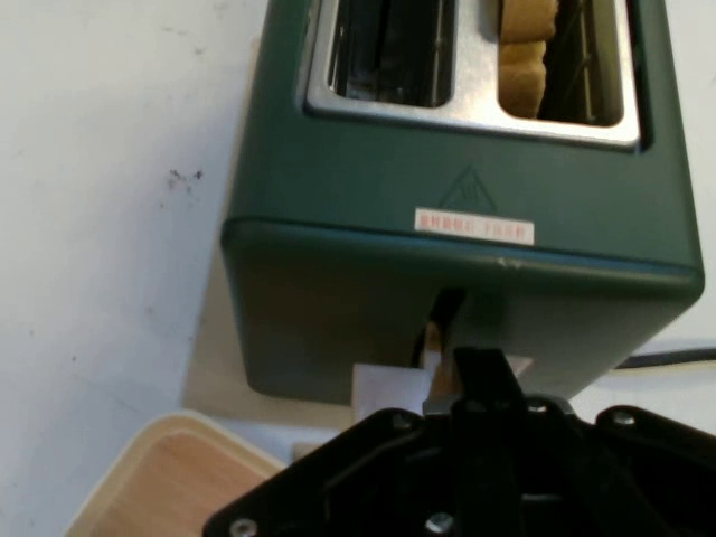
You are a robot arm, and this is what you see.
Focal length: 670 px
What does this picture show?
A black gripper is at the front of a dark green toaster that has bread in one of its slots.

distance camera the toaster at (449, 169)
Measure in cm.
17.8

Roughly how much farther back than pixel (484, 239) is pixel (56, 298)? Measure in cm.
15.2

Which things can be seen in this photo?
A green toaster, bread, a black gripper, a light brown tray-like object with a pale rim, and a dark cable are in view.

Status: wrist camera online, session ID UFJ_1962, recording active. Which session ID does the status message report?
The session ID is UFJ_1962.

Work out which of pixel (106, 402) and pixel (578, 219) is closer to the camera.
pixel (578, 219)

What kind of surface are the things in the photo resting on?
A white, speckled surface

